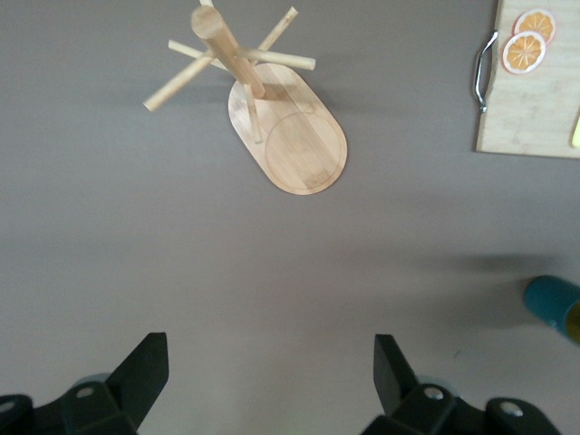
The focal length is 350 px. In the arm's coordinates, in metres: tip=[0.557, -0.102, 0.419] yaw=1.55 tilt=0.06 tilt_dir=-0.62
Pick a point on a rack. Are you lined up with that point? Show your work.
Rack: pixel (290, 137)
Going straight down, the gripper lands at: (295, 223)
Error right in the image: about -0.006 m
Error up in the image: about 0.140 m
Image right, in the arm's axes = (cos(yaw), sin(yaw)) = (cos(1.55), sin(1.55)) = (0.021, 1.000)
Image up, in the arm's axes = (-sin(yaw), cos(yaw)) = (-1.000, 0.021)
Move = error right * image right + error up * image up = -0.006 * (0.021, 1.000) + 0.140 * (-1.000, 0.021) = (-0.140, -0.003) m
Goal = tip + move = (0.557, -0.102) + (-0.140, -0.003) = (0.417, -0.105) m
Distance to move = sqrt((-0.140)^2 + (-0.003)^2) = 0.140 m
Lined up (within 0.02 m)? 0.140 >= 0.02, so no
